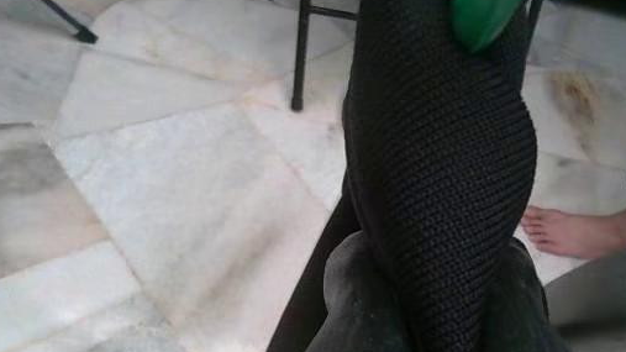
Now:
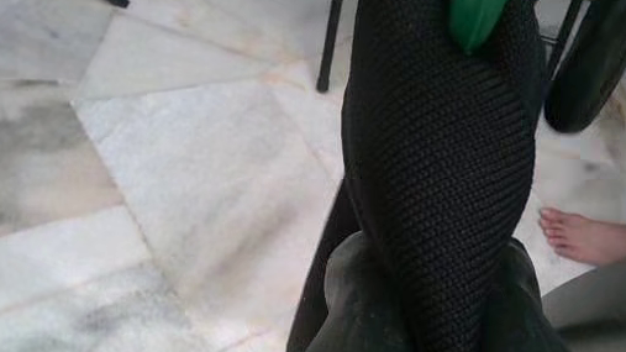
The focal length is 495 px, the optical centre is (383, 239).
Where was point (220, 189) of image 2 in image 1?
[204, 216]
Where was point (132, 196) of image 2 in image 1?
[117, 231]
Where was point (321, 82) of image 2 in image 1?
[295, 101]
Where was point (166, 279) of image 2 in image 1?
[158, 310]
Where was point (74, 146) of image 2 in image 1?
[54, 186]
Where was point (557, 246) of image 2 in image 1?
[538, 242]
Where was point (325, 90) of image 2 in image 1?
[299, 109]
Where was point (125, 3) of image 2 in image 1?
[93, 38]
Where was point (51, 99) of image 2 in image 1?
[27, 141]
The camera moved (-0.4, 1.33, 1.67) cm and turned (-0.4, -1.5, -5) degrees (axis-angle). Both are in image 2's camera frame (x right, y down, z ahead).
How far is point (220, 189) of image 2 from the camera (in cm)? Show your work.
In image 1: (204, 216)
Lens distortion: small
Without the rotation = (204, 216) rotated by (0.4, 1.5, 5) degrees = (221, 198)
Disparity in y = 198 - 189 = 9 px, too small to triangulate
Estimated depth ~ 81.9 cm
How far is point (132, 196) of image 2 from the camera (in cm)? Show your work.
In image 1: (117, 231)
Lens distortion: small
Without the rotation = (117, 231) rotated by (0.4, 1.5, 5) degrees = (135, 205)
Disparity in y = 205 - 196 = 9 px, too small to triangulate
Estimated depth ~ 78.5 cm
